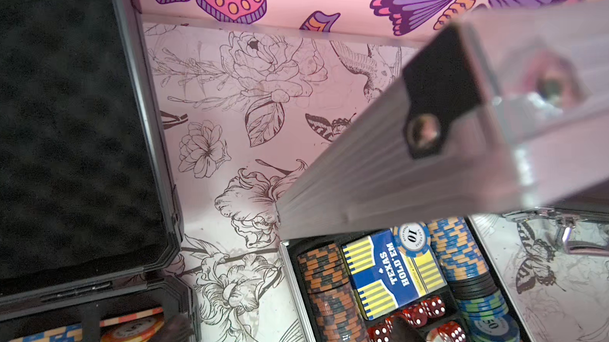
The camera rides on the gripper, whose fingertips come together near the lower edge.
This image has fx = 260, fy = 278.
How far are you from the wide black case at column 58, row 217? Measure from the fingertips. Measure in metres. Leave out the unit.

0.187

